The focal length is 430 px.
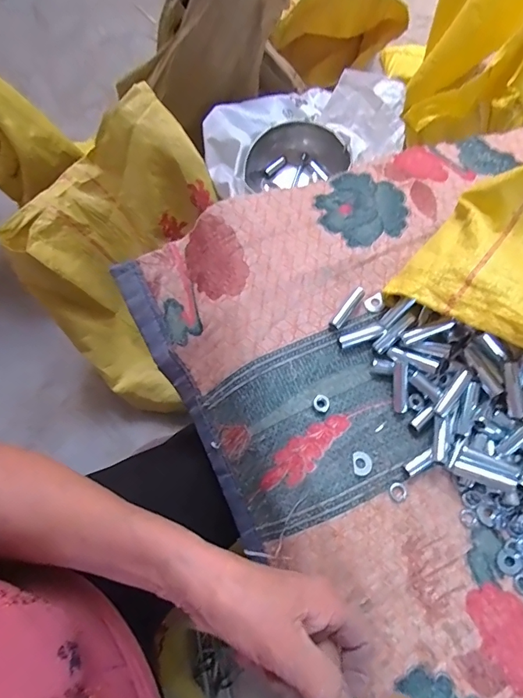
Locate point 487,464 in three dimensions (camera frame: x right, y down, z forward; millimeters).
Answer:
(175, 89, 330)

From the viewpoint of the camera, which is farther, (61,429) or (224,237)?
(61,429)

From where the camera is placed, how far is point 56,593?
0.33 meters

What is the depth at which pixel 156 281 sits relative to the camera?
1.364ft

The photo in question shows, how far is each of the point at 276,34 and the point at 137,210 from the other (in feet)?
1.62

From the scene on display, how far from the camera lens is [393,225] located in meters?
0.41

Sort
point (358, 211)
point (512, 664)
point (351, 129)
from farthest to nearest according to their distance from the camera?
point (351, 129)
point (358, 211)
point (512, 664)

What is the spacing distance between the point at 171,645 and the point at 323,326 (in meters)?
0.52

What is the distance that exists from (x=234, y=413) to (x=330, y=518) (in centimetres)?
11.7

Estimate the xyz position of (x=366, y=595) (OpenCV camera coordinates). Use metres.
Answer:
(0.077, 0.180, 0.314)

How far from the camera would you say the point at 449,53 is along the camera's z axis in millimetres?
860

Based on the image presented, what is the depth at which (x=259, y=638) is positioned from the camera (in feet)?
0.80

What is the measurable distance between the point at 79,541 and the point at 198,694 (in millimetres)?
429

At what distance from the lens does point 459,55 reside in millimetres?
847

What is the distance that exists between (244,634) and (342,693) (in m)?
0.07

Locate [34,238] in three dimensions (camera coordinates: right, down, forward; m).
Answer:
(-0.319, -0.156, 0.606)

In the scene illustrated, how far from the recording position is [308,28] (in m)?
0.88

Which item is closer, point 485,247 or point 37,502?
point 37,502

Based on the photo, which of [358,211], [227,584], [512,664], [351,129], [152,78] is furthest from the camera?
[152,78]

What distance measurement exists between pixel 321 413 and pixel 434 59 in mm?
897

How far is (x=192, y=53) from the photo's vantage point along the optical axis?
26.22 inches

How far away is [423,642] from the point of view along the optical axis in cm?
30.8

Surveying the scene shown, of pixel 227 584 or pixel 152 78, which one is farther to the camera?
pixel 152 78
